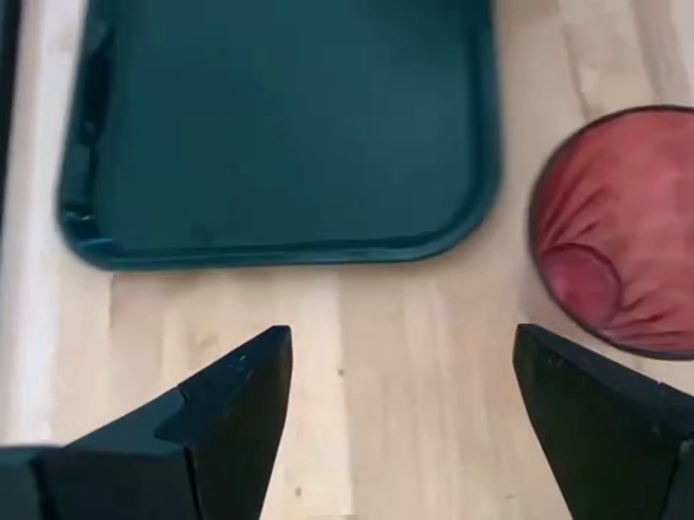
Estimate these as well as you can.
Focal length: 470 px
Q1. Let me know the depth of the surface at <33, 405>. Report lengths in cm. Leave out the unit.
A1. 38

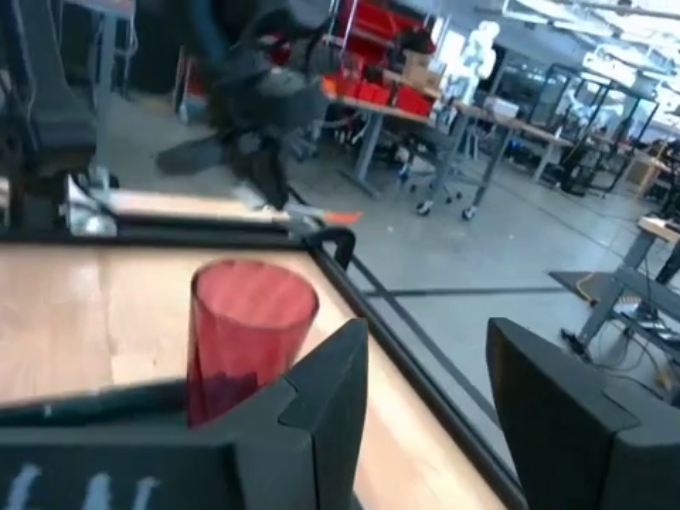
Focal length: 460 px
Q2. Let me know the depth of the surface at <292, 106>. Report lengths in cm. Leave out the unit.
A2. 39

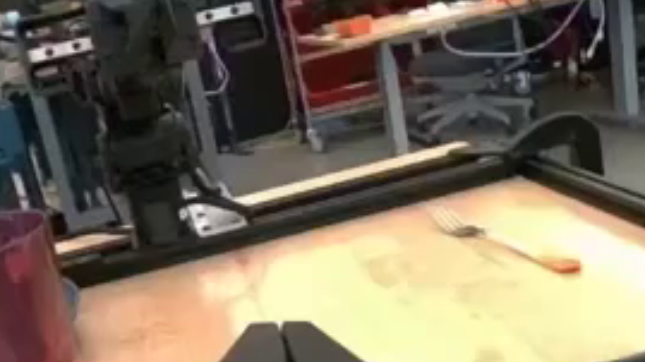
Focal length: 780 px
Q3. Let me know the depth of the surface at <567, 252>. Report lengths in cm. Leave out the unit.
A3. 62

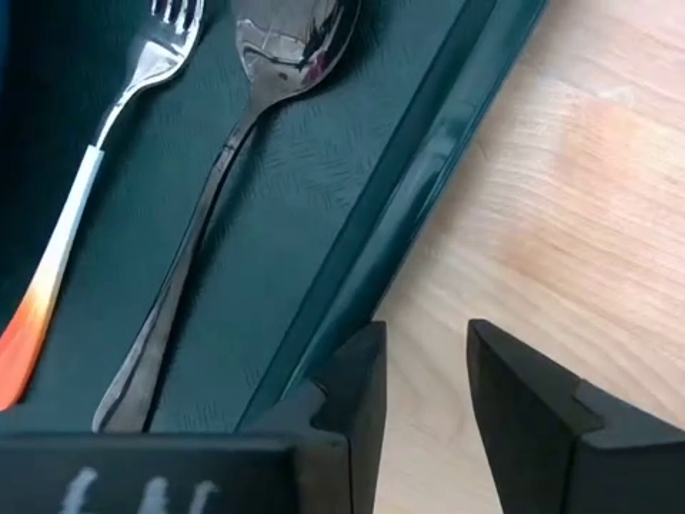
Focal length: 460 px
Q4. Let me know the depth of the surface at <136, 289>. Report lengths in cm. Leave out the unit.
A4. 14

